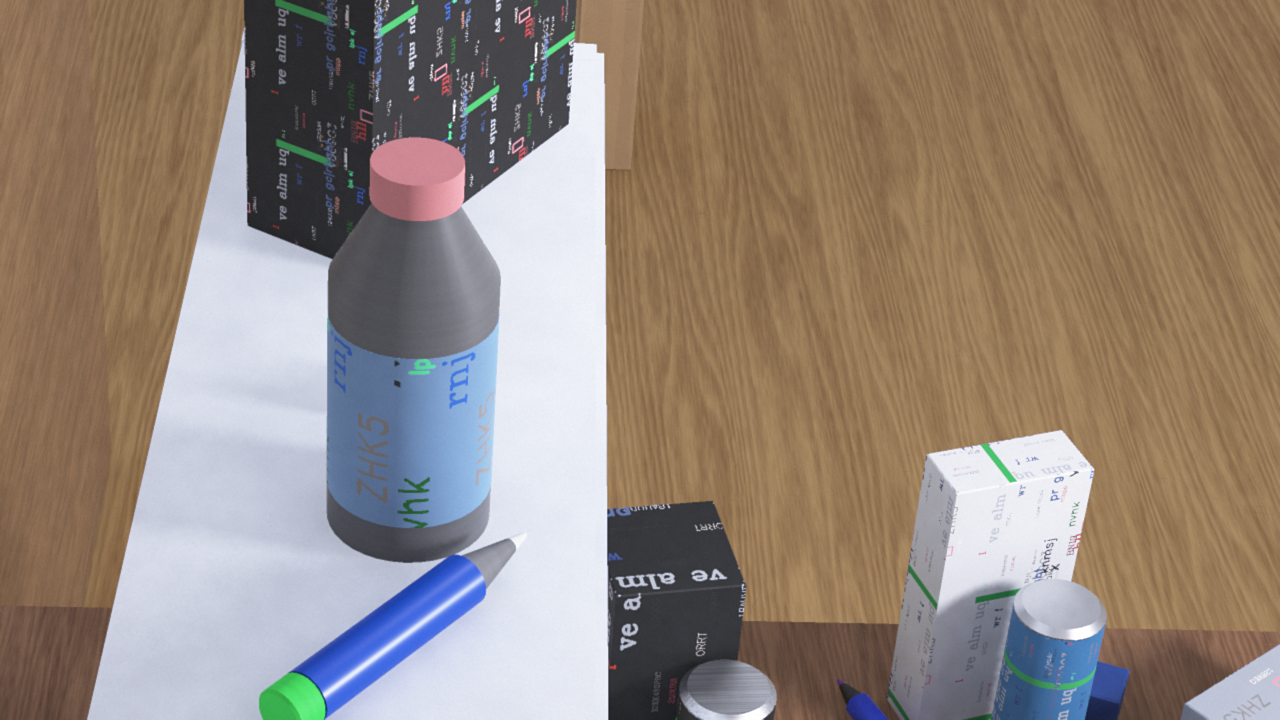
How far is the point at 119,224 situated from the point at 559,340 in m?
2.513

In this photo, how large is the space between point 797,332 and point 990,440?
30.2cm

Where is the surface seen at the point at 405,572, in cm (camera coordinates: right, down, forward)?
(-7.9, 7.1, 90.3)

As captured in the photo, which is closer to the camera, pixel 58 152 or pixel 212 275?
pixel 212 275

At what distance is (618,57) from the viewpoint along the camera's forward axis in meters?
3.546

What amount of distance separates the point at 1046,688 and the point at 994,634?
7.1 cm

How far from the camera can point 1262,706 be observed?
1565 millimetres

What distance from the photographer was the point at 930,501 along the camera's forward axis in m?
1.552

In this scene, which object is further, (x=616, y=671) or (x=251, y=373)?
(x=616, y=671)

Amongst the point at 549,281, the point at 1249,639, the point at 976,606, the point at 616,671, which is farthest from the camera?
the point at 1249,639

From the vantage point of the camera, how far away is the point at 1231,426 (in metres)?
3.251

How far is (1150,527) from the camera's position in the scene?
3073 millimetres

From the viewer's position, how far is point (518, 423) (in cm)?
97.8

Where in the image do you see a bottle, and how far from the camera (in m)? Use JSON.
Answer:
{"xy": [412, 363], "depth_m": 0.861}

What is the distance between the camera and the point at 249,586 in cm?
89.1

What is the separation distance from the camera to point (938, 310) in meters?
3.417

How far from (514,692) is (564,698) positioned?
0.053 ft

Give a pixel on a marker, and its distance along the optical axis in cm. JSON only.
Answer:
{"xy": [386, 635], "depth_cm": 85.0}

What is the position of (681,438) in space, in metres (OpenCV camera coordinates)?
(0.049, 0.092, 3.151)
